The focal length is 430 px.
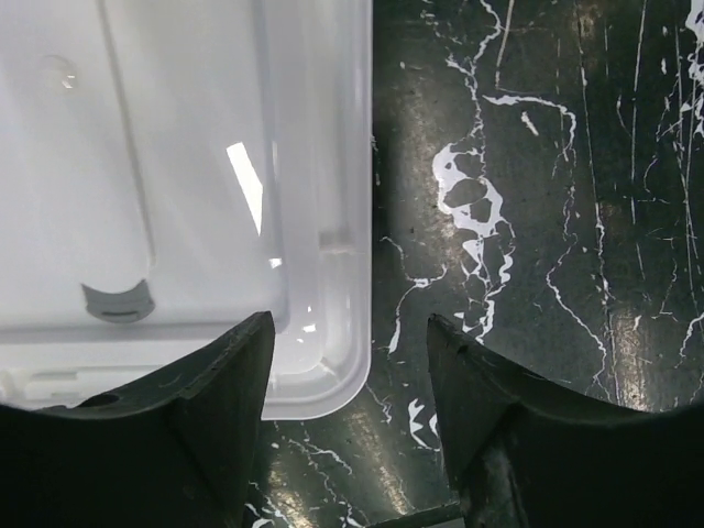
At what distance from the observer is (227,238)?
177mm

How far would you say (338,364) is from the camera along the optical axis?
0.195 m

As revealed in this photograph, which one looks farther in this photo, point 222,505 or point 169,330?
point 169,330

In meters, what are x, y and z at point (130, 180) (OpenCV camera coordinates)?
(-0.087, -0.034, 0.165)

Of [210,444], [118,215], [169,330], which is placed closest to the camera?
[210,444]

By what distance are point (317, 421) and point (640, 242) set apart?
0.176 metres

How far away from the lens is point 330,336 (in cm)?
19.0

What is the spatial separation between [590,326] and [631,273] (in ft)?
0.101

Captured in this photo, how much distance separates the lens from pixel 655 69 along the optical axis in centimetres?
16.0

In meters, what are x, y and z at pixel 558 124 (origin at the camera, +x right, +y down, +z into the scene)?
(0.080, -0.056, 0.167)

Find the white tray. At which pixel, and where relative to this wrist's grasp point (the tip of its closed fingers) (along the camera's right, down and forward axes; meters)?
(165,164), offset (-0.071, -0.059, 0.015)

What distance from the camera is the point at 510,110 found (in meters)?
0.164

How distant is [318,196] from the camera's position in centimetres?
16.6

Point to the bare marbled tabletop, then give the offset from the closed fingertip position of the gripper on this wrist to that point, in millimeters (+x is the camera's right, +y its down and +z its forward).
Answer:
(550, 220), offset (86, -40, 34)

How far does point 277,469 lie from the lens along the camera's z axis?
23.6 cm

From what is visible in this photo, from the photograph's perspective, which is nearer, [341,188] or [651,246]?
[341,188]

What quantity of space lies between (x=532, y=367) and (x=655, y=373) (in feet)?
0.216

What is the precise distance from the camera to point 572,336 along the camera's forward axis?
20.8cm

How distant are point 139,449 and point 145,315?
14.6 cm
